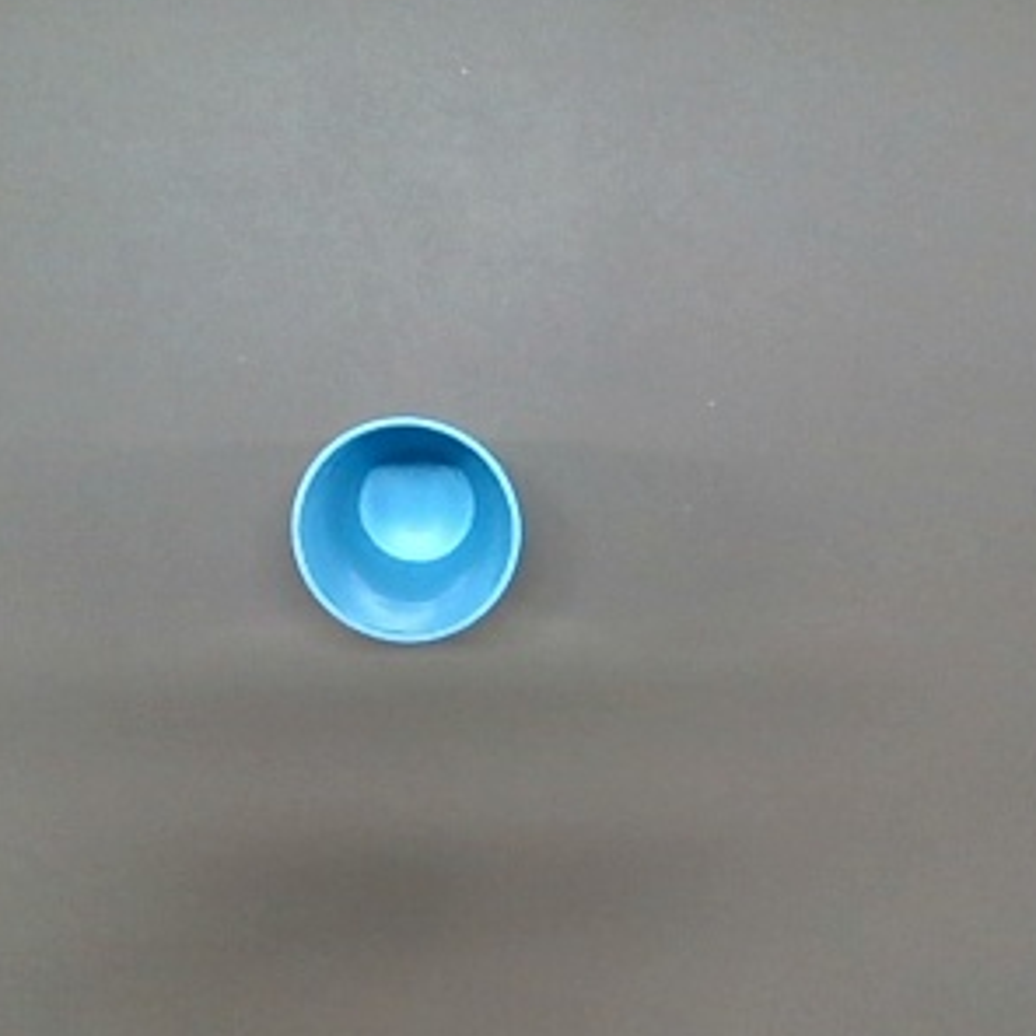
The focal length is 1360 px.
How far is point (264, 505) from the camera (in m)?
0.569
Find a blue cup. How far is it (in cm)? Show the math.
Pixel: (407, 512)
Edges: (292, 530), (519, 530)
Apparent size = 519 - 292 = 227 px
True size ≈ 8.7 cm
Depth = focal length * true size / apparent size = 1360 * 8.7 / 227 = 52.1 cm
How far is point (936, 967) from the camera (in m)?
0.629
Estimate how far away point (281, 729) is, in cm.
58.8
